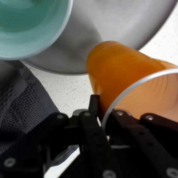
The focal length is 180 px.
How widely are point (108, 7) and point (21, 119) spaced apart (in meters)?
0.222

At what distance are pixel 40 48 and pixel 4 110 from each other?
13.2 cm

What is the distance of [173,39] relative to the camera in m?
0.309

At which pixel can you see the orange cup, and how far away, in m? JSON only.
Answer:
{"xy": [116, 67], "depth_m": 0.157}

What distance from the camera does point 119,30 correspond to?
0.883 feet

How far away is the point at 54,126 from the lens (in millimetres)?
112

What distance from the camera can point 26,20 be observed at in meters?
0.175

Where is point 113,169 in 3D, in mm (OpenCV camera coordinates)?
(9, 32, 73)

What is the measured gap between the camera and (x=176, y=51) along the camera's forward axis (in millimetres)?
324

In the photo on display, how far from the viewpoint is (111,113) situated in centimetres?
13.6

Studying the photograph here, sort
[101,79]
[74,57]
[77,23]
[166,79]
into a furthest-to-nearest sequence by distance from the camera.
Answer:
[74,57] → [77,23] → [166,79] → [101,79]

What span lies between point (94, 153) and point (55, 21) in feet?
0.325

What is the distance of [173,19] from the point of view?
0.290m

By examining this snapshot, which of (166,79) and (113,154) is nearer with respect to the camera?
(113,154)

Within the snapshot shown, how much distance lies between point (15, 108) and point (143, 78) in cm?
23.3

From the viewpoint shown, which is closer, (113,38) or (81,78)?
(113,38)

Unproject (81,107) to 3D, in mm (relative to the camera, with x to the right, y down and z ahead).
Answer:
(-15, 35, 340)

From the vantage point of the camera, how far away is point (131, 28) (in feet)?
0.893
